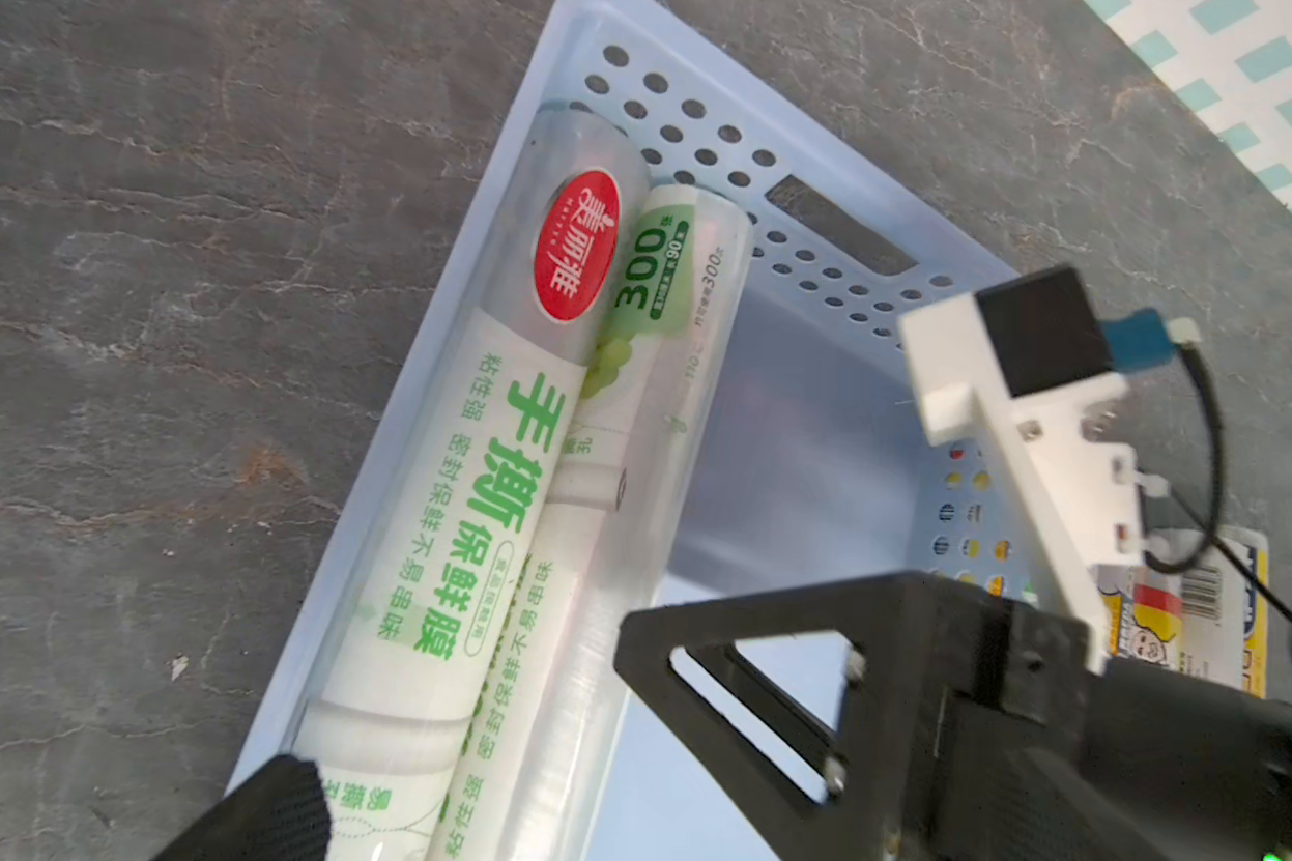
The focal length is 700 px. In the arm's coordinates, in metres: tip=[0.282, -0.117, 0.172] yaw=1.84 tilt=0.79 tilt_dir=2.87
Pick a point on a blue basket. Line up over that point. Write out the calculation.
Blue basket: pixel (828, 495)
Going straight down, the gripper lands at: (459, 670)
Gap right in the picture ~ 0.168 m
Gap up in the picture ~ 0.052 m
Picture right, in the arm's axes = (cos(yaw), sin(yaw)) = (cos(1.84), sin(1.84)) = (-0.266, 0.964)
Picture up, in the arm's axes = (-sin(yaw), cos(yaw)) = (-0.964, -0.266)
Move = gap right * picture right + gap up * picture up = 0.168 * (-0.266, 0.964) + 0.052 * (-0.964, -0.266) = (-0.095, 0.148) m
Goal = tip + move = (0.282, -0.117) + (-0.095, 0.148) = (0.187, 0.031) m
Length of the move = sqrt((-0.095)**2 + 0.148**2) = 0.176 m
Lined up already (within 0.02 m)? 0.176 >= 0.02, so no
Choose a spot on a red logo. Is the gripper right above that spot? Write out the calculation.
Red logo: pixel (579, 228)
Going straight down, the gripper lands at: (459, 670)
Gap right in the picture ~ 0.031 m
Gap up in the picture ~ 0.127 m
Picture right, in the arm's axes = (cos(yaw), sin(yaw)) = (cos(1.84), sin(1.84)) = (-0.266, 0.964)
Picture up, in the arm's axes = (-sin(yaw), cos(yaw)) = (-0.964, -0.266)
Move = gap right * picture right + gap up * picture up = 0.031 * (-0.266, 0.964) + 0.127 * (-0.964, -0.266) = (-0.131, -0.004) m
Goal = tip + move = (0.282, -0.117) + (-0.131, -0.004) = (0.151, -0.121) m
Length of the move = sqrt((-0.131)**2 + (-0.004)**2) = 0.131 m
Lined up (within 0.02 m)? 0.131 >= 0.02, so no
